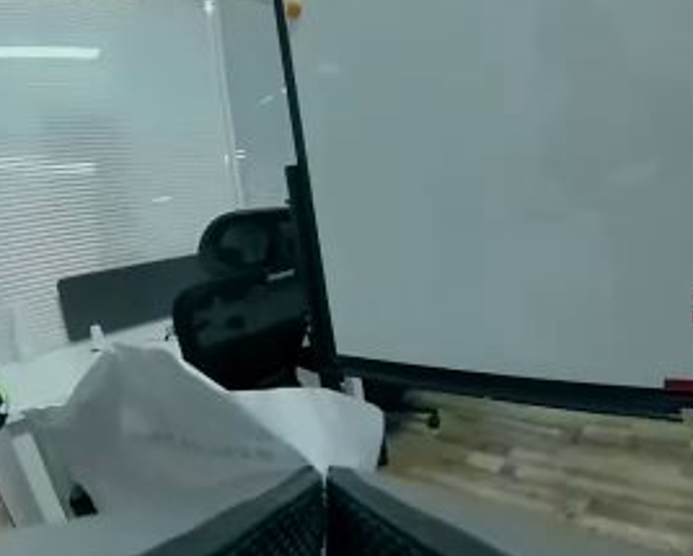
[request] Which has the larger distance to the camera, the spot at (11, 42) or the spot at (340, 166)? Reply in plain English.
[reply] Between the spot at (11, 42) and the spot at (340, 166), the more distant from the lens is the spot at (11, 42).
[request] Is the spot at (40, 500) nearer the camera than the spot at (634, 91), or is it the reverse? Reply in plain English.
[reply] Comparing the spot at (40, 500) with the spot at (634, 91), the nearer to the camera is the spot at (634, 91).
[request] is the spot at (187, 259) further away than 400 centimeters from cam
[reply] No
